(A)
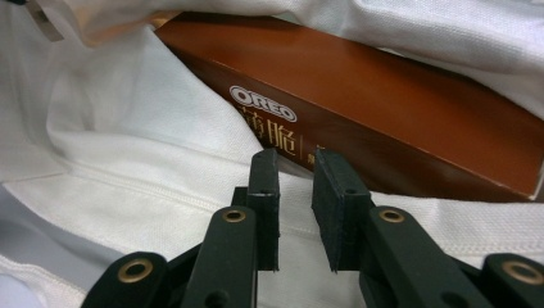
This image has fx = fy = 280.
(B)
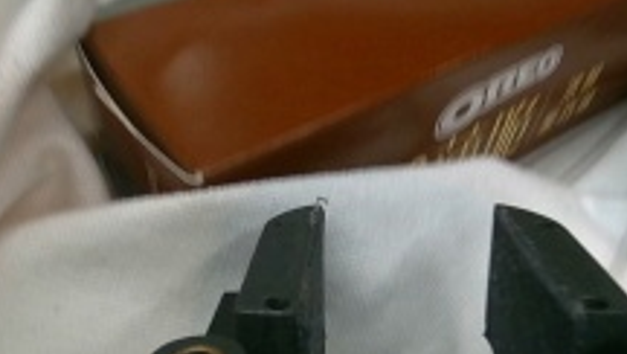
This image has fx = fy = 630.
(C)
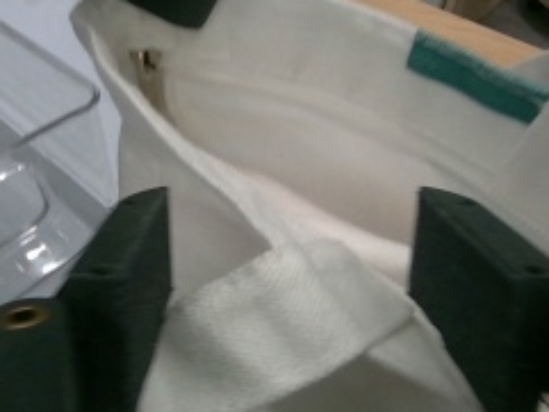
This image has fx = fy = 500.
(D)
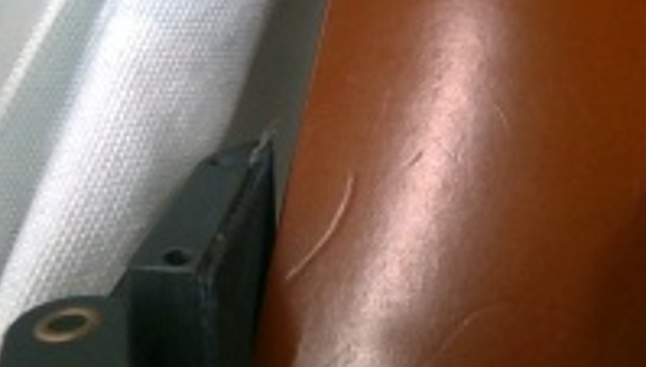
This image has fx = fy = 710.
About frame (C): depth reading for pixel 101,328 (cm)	6.8
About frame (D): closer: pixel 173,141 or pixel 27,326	pixel 27,326
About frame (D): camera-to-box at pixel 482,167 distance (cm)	8.2
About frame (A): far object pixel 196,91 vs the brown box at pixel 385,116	pixel 196,91
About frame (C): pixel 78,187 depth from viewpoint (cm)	25.0
